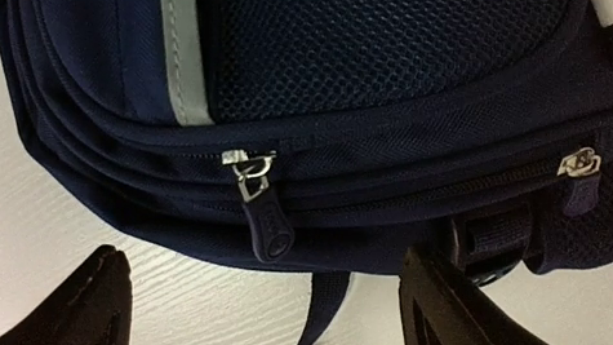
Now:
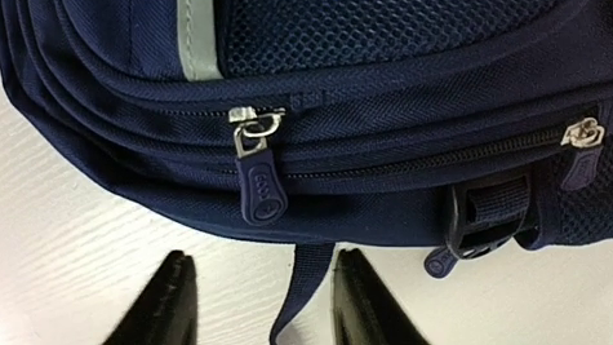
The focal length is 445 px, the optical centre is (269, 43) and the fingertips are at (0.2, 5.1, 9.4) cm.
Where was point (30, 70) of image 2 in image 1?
[37, 111]
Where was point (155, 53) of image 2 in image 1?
[147, 98]
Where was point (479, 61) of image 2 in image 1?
[465, 102]
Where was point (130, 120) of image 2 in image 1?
[131, 159]
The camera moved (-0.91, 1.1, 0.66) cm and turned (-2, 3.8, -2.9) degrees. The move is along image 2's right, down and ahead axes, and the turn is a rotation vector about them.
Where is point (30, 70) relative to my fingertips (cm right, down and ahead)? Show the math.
Same point in image 1: (37, 111)
Lens distortion: too large to triangulate
Depth by eye ≈ 13.8 cm
Right of the camera ≈ -8.2 cm
Down from the camera ≈ 0.9 cm
From the fingertips = (right, down, depth) - fingertips = (-8.2, 0.9, 13.8) - (0.2, 5.1, 9.4) = (-8.4, -4.2, 4.4) cm
Between the fingers? no
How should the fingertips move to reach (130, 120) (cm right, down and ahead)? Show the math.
Same point in image 1: (131, 159)
Lens distortion: too large to triangulate
Depth by eye ≈ 11.6 cm
Right of the camera ≈ -3.8 cm
Down from the camera ≈ 2.1 cm
From the fingertips = (right, down, depth) - fingertips = (-3.8, 2.1, 11.6) - (0.2, 5.1, 9.4) = (-4.0, -3.0, 2.2) cm
Between the fingers? no
